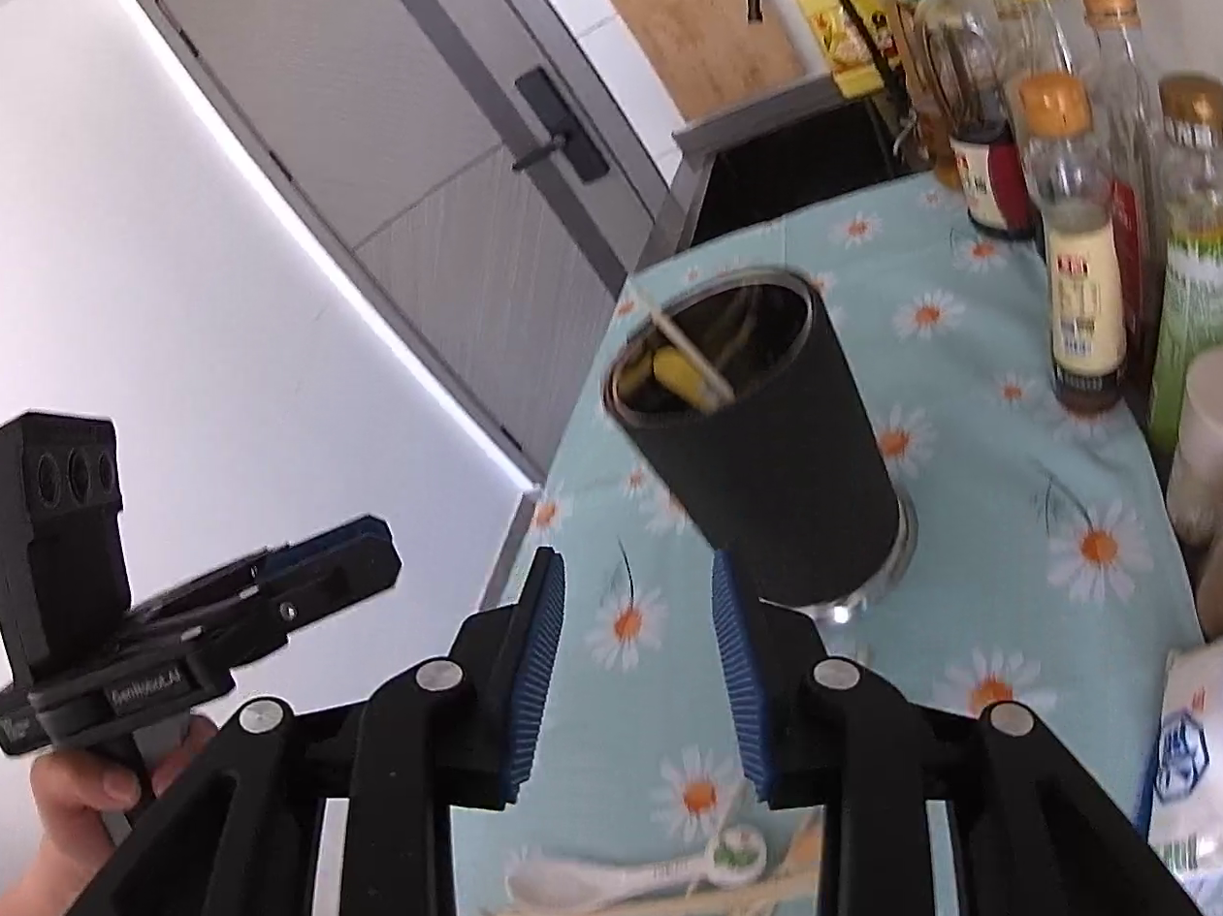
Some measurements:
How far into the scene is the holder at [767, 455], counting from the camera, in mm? 229 mm
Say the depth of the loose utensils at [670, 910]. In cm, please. 20 cm
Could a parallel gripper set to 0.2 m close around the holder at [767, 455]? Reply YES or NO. YES
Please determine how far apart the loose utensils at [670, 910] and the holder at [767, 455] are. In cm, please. 21 cm
